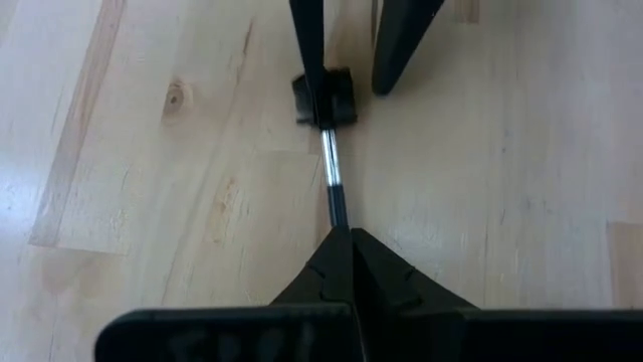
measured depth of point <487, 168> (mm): 122
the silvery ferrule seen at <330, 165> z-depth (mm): 124
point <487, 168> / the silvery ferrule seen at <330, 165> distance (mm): 59
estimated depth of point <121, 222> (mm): 128
